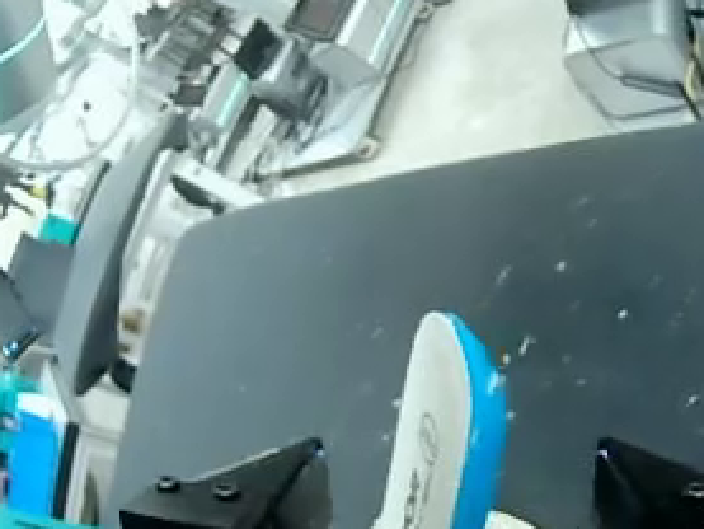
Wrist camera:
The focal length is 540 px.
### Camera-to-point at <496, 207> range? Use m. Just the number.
0.26

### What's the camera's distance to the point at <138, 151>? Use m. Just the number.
1.43

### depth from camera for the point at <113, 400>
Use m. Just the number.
1.30

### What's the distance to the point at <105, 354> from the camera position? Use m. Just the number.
1.16

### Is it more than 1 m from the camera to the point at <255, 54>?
Yes

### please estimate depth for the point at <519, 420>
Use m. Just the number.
0.20

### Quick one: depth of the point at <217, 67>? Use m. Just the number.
3.45

